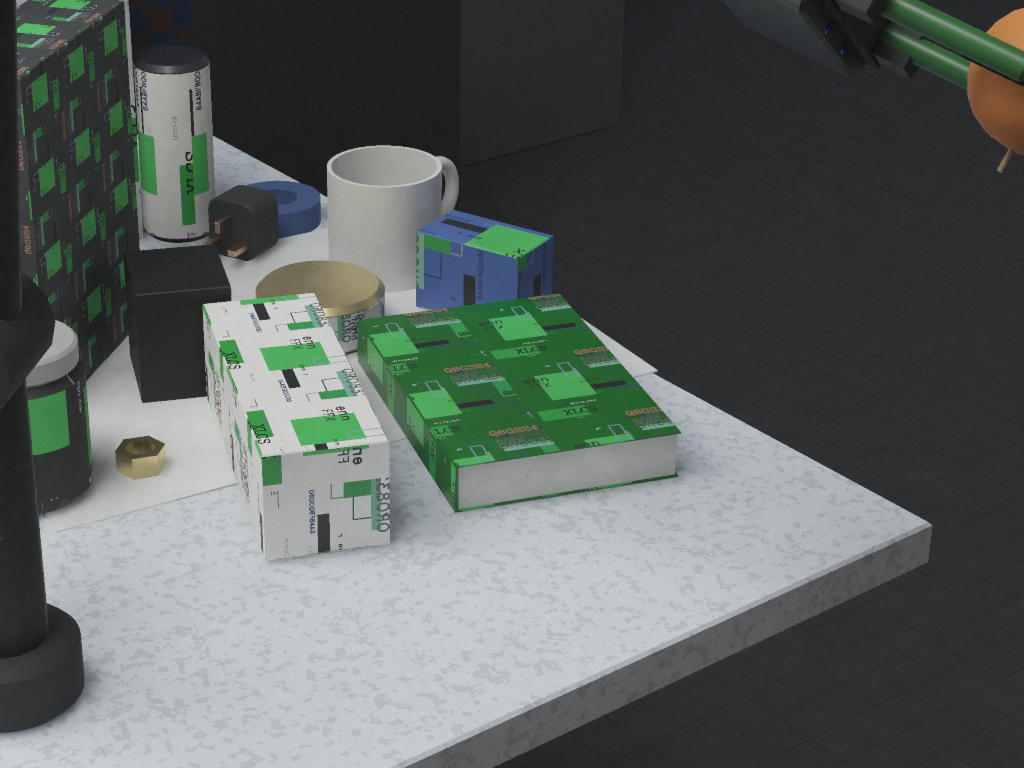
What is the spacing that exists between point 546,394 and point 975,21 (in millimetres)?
3448

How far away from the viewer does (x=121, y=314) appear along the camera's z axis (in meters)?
1.412

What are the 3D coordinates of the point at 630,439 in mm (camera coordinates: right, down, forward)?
(68, 32, 1252)

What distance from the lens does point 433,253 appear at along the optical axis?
145.2 centimetres

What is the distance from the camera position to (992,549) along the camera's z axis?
8.631 ft

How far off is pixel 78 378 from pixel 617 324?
6.601 ft

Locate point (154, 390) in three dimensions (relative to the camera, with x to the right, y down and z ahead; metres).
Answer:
(-0.221, 0.004, 1.342)

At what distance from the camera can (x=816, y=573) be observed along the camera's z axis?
1186 mm

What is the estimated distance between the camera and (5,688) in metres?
1.026

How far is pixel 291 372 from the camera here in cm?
124.1

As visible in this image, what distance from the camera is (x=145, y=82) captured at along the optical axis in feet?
4.976

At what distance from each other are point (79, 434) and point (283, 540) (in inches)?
5.37

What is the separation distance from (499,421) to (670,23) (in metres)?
3.311

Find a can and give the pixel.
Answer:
[175,142]

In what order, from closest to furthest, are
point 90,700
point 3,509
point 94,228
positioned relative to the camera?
1. point 3,509
2. point 90,700
3. point 94,228

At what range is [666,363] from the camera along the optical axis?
3.065 m

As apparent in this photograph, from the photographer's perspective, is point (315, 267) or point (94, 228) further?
point (315, 267)

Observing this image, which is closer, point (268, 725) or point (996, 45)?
point (996, 45)

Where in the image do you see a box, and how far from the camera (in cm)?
(296,427), 118.2 cm
